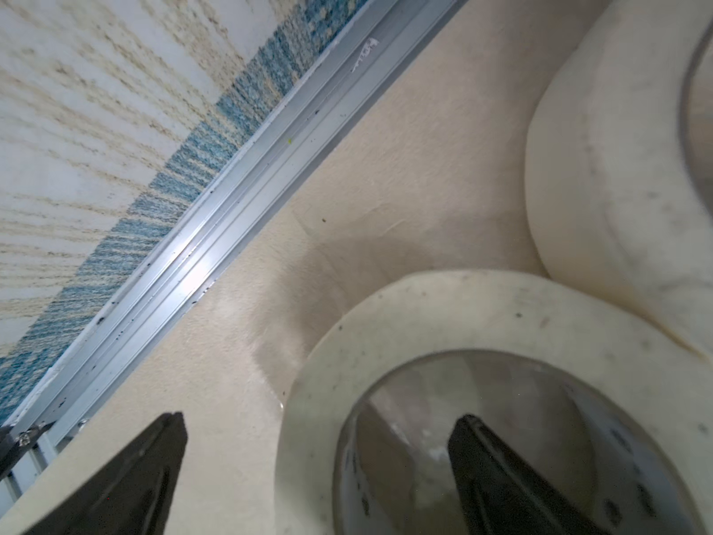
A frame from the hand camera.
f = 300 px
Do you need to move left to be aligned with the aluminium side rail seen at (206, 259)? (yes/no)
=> Yes.
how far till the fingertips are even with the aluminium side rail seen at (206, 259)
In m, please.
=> 0.109
